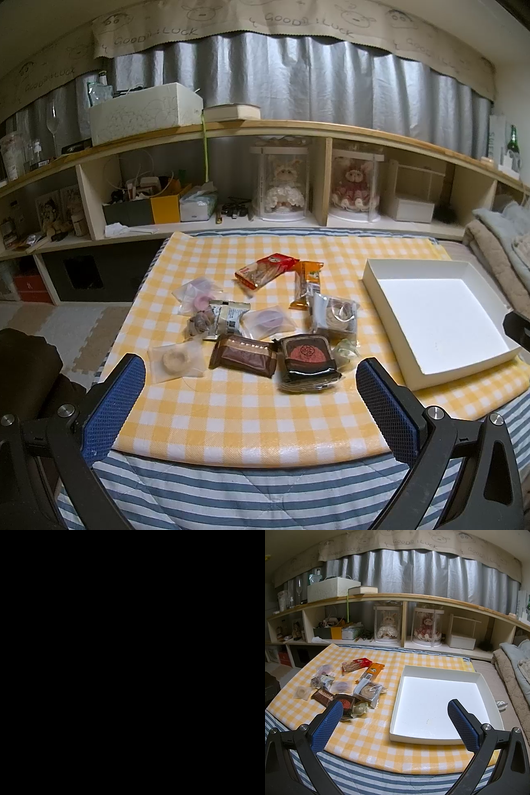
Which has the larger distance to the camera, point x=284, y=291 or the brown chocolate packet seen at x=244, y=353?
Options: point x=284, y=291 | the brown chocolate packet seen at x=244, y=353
point x=284, y=291
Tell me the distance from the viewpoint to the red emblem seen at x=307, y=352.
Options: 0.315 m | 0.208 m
0.315 m
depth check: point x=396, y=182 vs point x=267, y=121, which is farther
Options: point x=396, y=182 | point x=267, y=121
point x=396, y=182
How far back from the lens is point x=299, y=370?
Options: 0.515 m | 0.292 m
0.292 m
